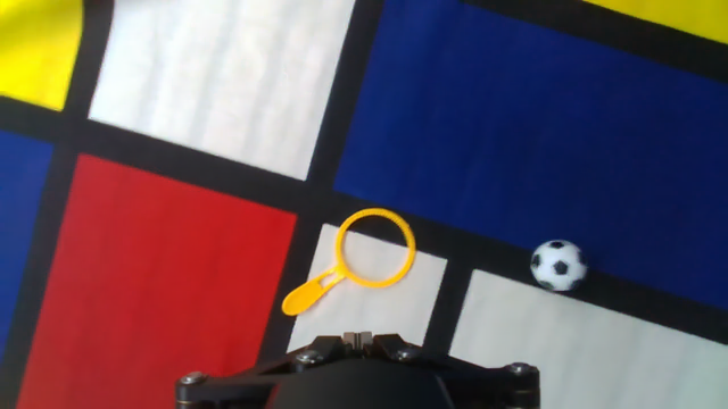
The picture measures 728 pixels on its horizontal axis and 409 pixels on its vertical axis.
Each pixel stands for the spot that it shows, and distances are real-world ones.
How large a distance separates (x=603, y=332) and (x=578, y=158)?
13.0 cm

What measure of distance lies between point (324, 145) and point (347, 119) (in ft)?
0.083

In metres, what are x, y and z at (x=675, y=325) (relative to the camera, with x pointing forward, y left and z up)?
(0.380, -0.226, -0.093)

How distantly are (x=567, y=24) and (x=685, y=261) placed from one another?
193 millimetres

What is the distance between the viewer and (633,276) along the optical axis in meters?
0.378

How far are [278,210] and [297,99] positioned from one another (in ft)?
0.273

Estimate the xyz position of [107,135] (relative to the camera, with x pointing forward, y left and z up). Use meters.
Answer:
(0.380, 0.191, 0.047)

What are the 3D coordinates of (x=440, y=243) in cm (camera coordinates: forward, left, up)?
(38.0, -5.4, -3.3)

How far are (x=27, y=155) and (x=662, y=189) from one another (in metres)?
0.465

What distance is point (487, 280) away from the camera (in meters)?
0.381

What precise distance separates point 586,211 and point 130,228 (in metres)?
0.337

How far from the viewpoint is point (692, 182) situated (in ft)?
1.225

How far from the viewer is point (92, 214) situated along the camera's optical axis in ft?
1.259

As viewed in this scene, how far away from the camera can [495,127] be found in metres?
0.374

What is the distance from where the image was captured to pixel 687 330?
1.246ft

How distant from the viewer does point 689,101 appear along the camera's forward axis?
0.370 m

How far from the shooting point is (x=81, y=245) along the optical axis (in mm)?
385

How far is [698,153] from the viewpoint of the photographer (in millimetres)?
372
